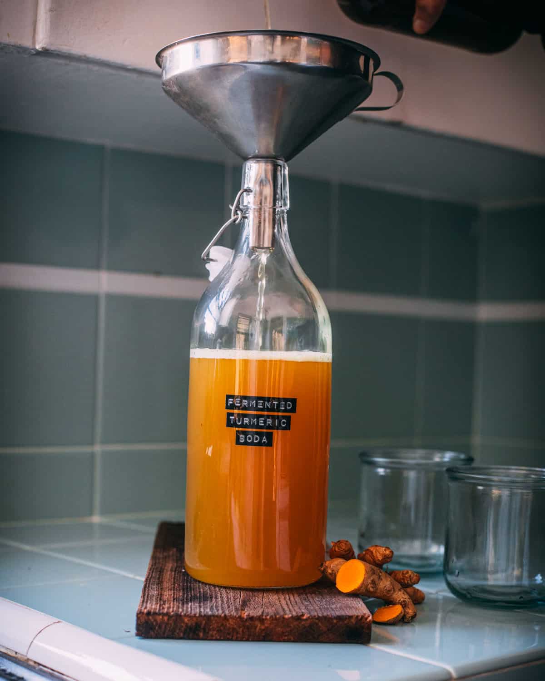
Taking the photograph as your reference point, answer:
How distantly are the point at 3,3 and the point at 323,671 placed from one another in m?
0.64

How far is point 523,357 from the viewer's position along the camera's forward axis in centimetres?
150

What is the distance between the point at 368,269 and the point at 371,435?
28 cm

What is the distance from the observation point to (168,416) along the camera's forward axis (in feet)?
3.99

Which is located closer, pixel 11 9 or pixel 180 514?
pixel 11 9

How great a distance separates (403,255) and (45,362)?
2.14 ft

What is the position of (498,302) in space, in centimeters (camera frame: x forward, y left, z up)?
(155, -41, 7)

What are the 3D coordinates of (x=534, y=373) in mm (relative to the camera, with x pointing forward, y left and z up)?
(1488, -457, -57)

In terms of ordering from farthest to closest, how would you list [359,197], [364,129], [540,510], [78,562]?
1. [359,197]
2. [364,129]
3. [78,562]
4. [540,510]

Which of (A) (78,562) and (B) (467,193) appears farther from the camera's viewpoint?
(B) (467,193)

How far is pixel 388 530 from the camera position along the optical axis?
899mm

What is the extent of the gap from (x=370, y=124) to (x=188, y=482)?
51cm

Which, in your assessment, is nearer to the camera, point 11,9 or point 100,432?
point 11,9

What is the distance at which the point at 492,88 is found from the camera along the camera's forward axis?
1102mm

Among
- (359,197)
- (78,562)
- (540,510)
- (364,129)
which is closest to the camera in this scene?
(540,510)

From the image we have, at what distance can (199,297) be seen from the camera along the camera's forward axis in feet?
4.12

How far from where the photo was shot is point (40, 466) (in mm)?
1117

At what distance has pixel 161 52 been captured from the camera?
2.47 feet

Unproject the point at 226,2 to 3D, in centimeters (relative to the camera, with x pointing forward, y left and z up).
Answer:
(89, 5, 35)

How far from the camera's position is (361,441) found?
140 centimetres

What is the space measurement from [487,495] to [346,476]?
0.64 m

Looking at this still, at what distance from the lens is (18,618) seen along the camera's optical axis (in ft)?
2.17

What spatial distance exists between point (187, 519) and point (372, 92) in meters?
0.51
